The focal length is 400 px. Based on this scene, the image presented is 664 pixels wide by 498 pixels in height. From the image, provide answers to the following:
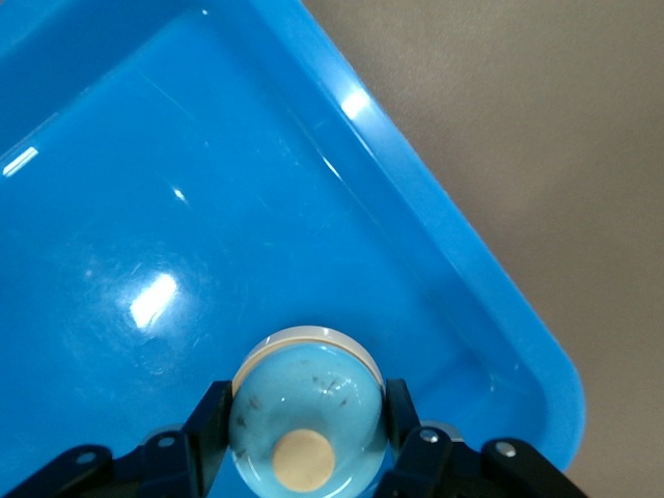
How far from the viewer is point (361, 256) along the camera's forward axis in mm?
177

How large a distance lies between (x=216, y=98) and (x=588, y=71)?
16.4cm

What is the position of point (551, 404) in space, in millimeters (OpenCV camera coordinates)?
(82, 58, 151)

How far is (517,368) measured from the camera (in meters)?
0.158

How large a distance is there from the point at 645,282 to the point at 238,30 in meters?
0.211

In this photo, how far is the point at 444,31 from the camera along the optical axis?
0.575 feet

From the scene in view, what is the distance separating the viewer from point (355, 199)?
176 mm

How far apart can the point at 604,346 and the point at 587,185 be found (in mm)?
74

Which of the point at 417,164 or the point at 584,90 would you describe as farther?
the point at 584,90

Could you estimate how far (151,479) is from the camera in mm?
90

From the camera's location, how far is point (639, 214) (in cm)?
17.9

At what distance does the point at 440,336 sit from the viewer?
7.07 inches

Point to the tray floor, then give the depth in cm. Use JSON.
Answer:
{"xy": [157, 187], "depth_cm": 17.4}

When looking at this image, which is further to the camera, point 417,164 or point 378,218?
point 378,218

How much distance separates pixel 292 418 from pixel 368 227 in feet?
0.278

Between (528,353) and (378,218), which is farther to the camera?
(378,218)

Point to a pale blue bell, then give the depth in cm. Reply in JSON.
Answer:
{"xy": [306, 410], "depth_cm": 13.1}

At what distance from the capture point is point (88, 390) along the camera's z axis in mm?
179

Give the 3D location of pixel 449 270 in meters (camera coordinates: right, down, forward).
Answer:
(0.044, 0.007, 0.152)
